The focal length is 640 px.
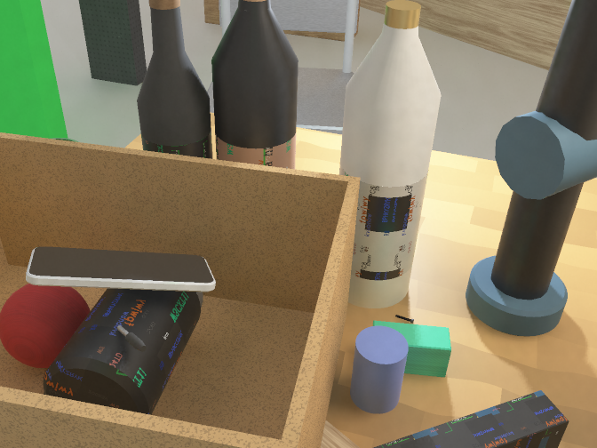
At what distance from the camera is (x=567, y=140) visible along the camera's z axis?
54.1cm

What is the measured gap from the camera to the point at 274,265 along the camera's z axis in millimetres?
651

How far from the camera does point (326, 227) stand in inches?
24.07

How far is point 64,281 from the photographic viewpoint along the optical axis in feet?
1.631

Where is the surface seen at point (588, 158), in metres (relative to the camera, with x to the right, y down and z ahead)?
(0.251, -0.057, 0.554)

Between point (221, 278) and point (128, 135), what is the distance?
6.786 ft

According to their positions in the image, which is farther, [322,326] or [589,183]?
[589,183]

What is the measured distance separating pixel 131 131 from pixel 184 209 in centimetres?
212.0

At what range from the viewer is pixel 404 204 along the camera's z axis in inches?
24.32

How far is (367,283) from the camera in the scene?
0.672 metres

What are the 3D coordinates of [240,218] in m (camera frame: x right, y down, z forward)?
(-0.057, -0.006, 0.626)

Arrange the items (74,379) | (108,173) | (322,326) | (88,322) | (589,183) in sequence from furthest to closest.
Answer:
(589,183)
(108,173)
(88,322)
(74,379)
(322,326)

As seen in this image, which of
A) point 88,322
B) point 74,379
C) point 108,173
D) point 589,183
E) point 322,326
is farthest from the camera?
point 589,183

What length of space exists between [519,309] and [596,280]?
158 millimetres

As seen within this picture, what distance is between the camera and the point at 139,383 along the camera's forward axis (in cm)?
48.3

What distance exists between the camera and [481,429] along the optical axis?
51.3 centimetres

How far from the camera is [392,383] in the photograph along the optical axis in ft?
1.827

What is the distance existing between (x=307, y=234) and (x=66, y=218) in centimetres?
26.0

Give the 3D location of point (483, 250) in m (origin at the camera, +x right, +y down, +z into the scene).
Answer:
(0.227, 0.032, 0.783)

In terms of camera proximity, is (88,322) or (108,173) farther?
(108,173)

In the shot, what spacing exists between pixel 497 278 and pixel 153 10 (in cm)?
43.8

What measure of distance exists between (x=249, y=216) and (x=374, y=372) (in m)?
0.191
